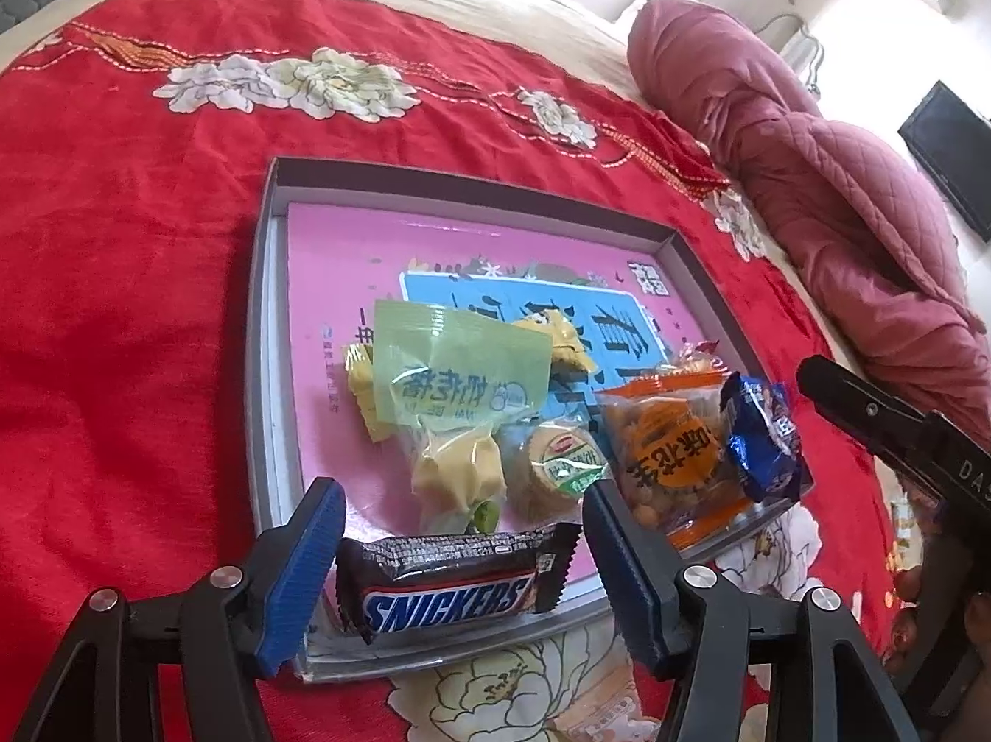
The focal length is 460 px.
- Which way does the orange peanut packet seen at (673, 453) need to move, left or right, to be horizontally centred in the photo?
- Left
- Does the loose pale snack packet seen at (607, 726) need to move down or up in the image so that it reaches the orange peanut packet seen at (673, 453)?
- Up
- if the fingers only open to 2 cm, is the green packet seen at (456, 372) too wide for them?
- Yes
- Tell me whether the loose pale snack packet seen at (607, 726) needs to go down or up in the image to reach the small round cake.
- Up
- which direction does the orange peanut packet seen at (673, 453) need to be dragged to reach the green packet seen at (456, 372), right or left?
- Left
